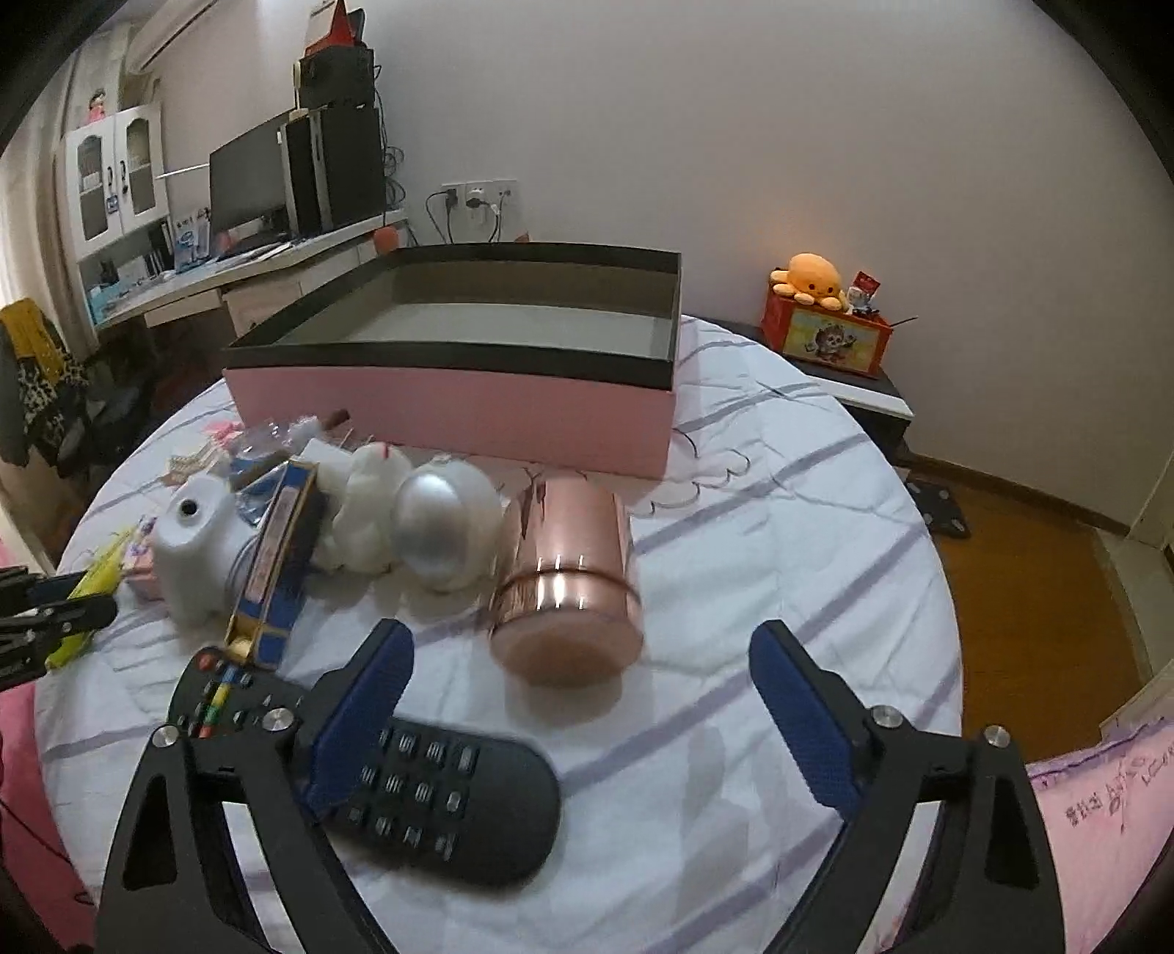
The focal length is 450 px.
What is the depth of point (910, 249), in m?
0.887
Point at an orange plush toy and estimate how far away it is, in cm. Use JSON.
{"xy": [808, 279], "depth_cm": 89.8}
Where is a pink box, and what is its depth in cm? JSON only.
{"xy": [519, 352], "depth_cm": 18.3}
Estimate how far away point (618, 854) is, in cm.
9.5
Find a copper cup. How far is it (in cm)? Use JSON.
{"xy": [564, 607], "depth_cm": 11.1}
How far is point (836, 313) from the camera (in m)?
0.919
